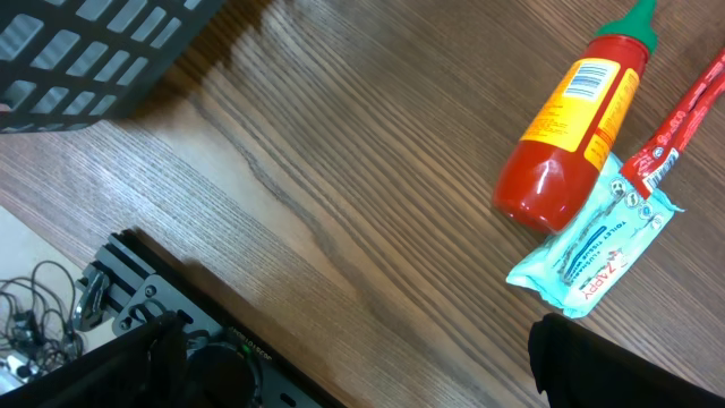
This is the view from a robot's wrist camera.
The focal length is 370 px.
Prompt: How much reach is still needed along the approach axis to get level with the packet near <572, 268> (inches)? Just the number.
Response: 6.3

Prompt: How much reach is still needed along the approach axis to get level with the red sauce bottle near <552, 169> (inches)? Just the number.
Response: 6.4

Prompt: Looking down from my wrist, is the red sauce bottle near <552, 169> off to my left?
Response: No.

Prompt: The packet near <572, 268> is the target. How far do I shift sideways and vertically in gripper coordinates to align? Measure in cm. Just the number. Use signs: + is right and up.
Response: (16.2, -9.5)

